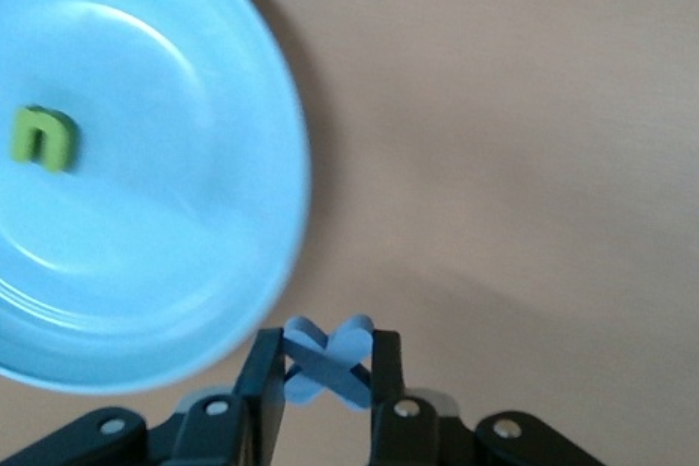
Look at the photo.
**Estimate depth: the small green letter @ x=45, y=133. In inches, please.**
About 9.2 inches.

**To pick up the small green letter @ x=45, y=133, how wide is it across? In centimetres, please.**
Just about 2.5 centimetres.

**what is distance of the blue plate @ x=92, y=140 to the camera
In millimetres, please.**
Approximately 239 millimetres.

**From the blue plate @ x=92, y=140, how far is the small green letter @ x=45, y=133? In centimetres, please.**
Close to 1.8 centimetres.

